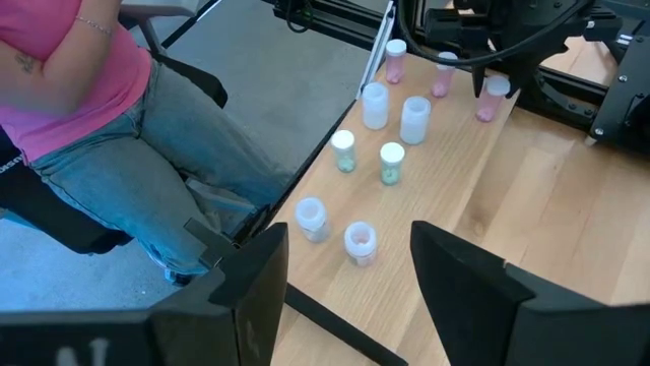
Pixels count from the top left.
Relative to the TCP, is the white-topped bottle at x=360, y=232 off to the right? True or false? true
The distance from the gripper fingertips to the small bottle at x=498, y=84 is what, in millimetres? Looks like 371 mm.
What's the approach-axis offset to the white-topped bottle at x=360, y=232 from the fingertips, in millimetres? Still 200 mm.
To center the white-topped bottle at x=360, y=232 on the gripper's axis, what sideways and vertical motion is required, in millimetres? Move 23 mm right and 111 mm down.
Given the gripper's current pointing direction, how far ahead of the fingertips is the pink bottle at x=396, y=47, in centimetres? Approx. 39.7 cm.
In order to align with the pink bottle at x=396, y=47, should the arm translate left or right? Looks like right.
